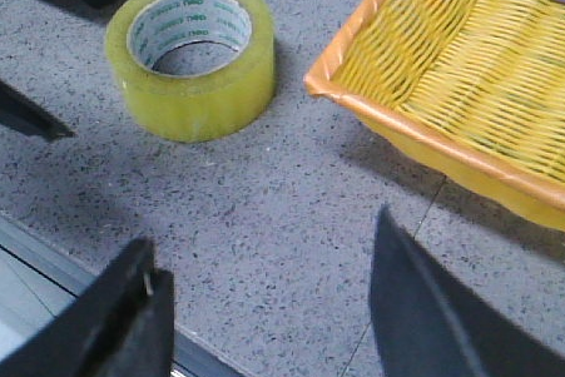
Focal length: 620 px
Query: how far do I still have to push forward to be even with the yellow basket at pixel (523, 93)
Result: about 28.0 centimeters
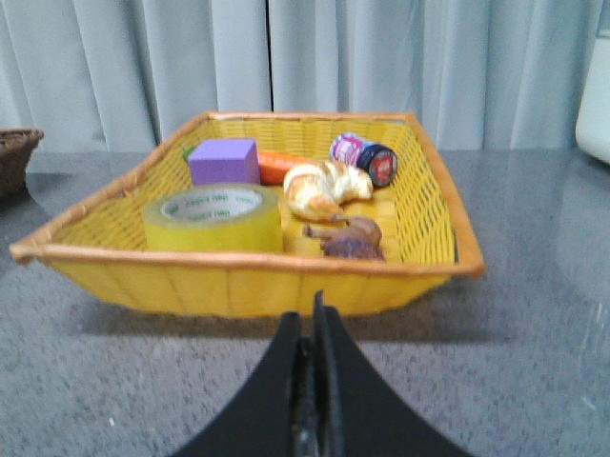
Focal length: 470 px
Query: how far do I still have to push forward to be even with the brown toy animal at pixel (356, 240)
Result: about 22.7 centimeters
